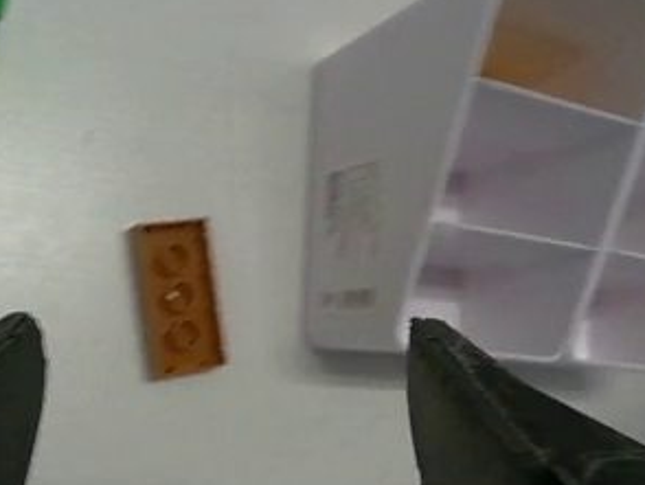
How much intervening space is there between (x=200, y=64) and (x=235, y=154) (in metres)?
0.04

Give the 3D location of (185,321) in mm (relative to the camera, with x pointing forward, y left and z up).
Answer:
(356, 57, -33)

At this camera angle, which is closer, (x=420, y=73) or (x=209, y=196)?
(x=420, y=73)

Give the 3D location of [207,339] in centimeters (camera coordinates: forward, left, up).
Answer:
(36.4, 4.9, -4.1)

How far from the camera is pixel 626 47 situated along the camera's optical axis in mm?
377

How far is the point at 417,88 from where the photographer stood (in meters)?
0.34

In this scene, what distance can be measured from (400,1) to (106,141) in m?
0.18

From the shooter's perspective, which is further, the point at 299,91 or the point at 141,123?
the point at 299,91

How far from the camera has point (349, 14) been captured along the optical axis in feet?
1.43

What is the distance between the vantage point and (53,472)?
0.33 meters

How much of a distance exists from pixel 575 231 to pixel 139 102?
0.20 m

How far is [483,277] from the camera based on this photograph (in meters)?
0.43

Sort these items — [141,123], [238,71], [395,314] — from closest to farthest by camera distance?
[395,314], [141,123], [238,71]

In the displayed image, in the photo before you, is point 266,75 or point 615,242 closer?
point 266,75

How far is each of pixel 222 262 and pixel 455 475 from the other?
276 millimetres

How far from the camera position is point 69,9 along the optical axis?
1.168 feet

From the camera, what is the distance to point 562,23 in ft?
1.23

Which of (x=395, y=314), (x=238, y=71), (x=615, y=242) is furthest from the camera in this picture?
(x=615, y=242)

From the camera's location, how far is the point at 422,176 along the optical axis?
1.097 ft

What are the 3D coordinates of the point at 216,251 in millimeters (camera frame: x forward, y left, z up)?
(381, 48, -4)

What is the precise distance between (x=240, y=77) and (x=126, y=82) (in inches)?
2.22

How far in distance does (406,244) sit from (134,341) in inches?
4.69

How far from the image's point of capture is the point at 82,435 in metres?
0.34
